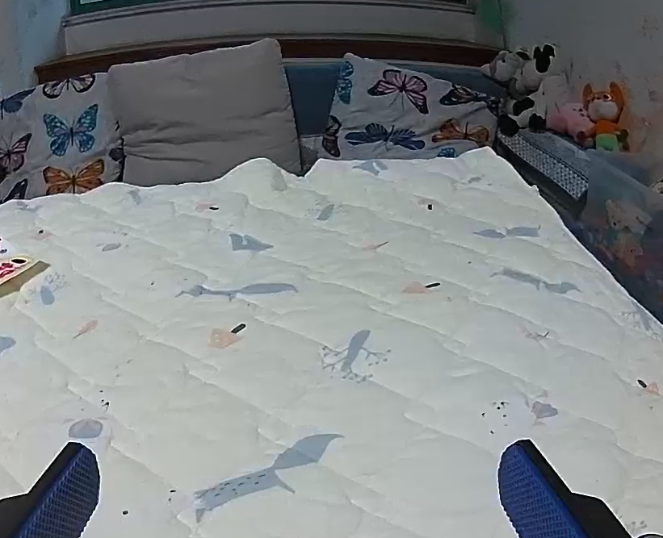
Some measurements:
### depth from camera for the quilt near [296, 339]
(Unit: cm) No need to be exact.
38 centimeters

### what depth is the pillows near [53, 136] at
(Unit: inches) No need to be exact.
58 inches

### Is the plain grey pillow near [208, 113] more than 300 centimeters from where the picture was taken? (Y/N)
N

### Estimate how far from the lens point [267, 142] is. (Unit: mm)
1608 millimeters

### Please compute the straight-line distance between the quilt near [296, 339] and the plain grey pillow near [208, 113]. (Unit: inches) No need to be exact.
53 inches

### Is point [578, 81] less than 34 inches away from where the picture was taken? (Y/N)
N

